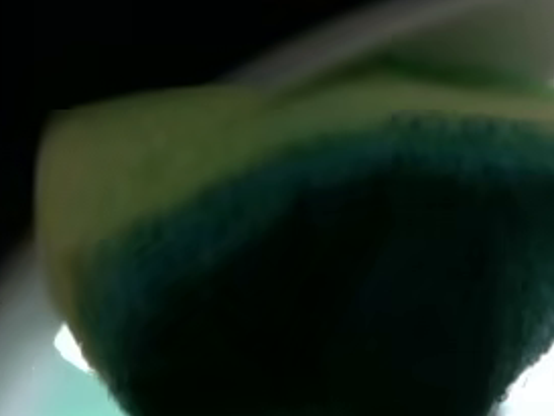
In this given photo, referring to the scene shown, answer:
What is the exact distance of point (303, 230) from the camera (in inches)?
3.34

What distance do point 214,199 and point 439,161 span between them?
0.094 ft

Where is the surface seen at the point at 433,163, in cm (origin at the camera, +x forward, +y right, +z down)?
(8.1, 2.0, -0.6)

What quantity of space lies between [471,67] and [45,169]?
5.9cm

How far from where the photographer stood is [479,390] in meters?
0.08

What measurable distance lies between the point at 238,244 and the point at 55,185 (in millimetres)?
26

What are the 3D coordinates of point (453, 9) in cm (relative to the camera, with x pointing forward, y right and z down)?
(8.6, 2.4, -2.7)

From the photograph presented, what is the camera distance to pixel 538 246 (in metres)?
0.08

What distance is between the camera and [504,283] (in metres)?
0.08

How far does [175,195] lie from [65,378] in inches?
1.59

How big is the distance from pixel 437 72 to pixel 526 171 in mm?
19

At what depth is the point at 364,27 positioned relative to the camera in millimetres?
85

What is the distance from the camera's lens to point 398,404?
3.34 inches

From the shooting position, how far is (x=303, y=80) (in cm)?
8.5

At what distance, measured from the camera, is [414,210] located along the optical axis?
82mm

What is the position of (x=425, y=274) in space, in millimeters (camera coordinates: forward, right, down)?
(83, 19, 9)

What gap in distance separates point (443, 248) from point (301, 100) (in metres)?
0.03

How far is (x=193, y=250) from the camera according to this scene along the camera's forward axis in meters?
0.09
